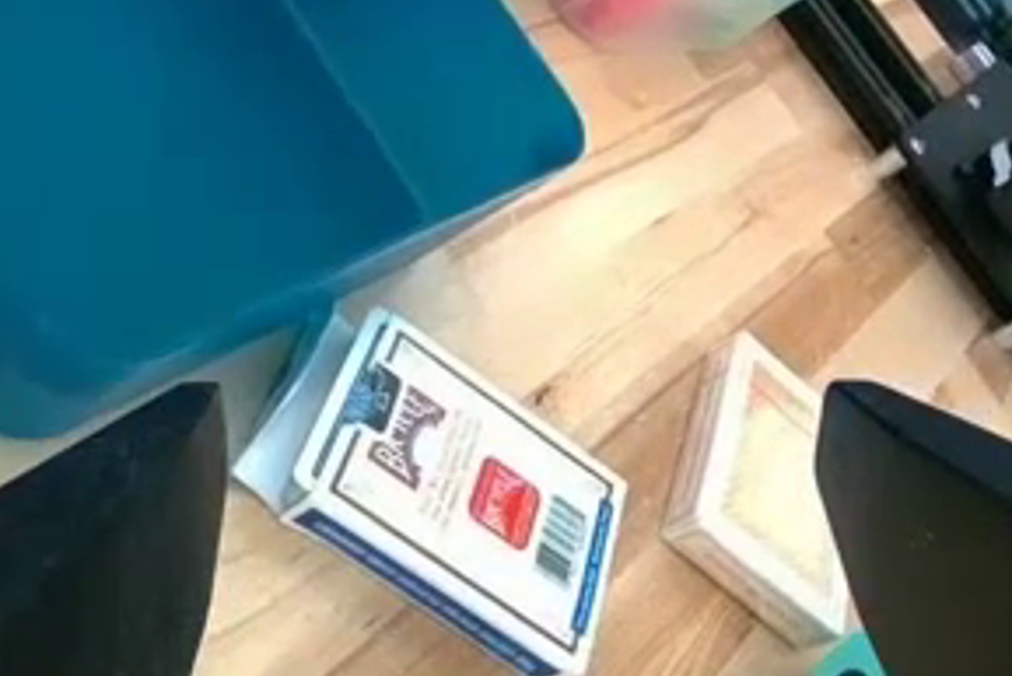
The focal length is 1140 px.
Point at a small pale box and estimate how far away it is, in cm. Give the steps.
Location: (754, 527)
Edge pixels: (728, 346), (765, 620)
Apparent size = √((765 − 728)² + (620 − 346)²) = 276 px
True size ≈ 9.4 cm
Distance from the camera = focal length × true size / apparent size = 1140 × 9.4 / 276 = 38.8 cm
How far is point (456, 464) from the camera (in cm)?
30.9
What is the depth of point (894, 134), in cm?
59.8
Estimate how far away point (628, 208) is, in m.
0.450
